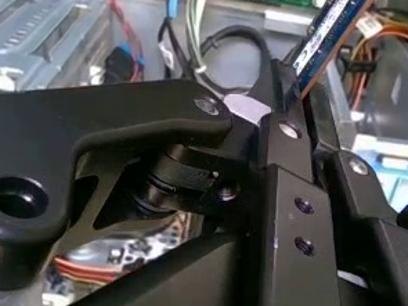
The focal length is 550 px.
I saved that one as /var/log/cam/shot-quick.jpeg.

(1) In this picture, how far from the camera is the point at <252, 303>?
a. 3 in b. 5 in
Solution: a.
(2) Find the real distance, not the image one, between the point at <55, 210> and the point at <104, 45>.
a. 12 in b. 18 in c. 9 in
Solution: a.
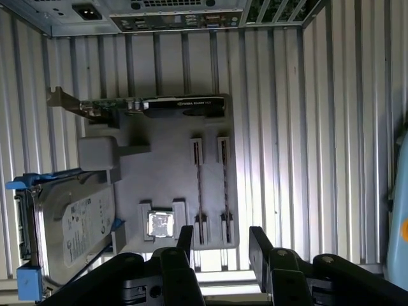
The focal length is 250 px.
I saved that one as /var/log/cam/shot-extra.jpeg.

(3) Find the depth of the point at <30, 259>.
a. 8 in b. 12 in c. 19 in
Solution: a.
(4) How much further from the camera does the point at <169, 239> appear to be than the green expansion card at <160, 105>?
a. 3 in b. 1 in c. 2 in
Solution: a.
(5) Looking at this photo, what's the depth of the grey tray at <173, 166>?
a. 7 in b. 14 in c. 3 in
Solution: b.
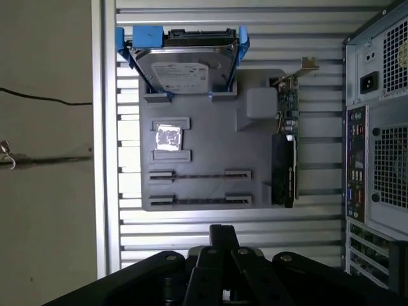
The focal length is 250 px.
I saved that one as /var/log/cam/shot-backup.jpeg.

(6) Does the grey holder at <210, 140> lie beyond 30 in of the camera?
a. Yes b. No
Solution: b.
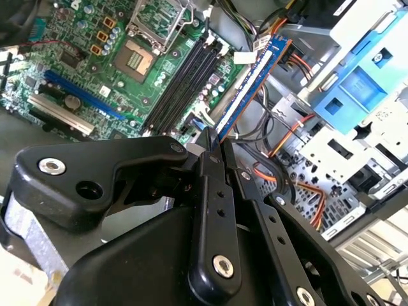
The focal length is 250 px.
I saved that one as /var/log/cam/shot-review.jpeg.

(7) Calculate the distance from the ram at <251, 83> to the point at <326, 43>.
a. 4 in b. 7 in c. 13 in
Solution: a.
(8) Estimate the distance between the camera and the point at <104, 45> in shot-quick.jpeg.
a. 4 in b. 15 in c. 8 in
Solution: b.
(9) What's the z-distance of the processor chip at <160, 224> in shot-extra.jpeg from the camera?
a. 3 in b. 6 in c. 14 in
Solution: c.
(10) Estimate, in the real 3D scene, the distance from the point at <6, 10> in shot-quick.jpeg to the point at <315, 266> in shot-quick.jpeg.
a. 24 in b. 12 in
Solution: b.
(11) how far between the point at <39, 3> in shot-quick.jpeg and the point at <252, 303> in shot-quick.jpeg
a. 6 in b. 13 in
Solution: b.
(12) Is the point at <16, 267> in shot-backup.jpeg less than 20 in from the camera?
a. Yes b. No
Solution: b.
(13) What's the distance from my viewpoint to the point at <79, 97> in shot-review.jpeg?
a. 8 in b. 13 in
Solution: b.
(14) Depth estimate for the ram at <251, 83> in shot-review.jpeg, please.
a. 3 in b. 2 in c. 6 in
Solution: c.
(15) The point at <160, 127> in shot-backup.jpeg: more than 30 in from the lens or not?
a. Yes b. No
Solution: b.
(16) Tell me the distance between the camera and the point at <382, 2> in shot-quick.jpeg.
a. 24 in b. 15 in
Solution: b.
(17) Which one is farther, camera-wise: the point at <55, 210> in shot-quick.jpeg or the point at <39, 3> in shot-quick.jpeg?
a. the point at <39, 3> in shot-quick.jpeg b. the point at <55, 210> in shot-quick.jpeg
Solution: a.
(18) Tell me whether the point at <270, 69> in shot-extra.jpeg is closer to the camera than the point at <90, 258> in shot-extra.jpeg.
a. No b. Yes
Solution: a.
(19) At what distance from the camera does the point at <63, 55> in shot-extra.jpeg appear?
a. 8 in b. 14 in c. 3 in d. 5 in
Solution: b.
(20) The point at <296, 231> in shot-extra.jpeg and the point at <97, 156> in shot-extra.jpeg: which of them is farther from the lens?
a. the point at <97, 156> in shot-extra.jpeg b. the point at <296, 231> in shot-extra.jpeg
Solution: b.
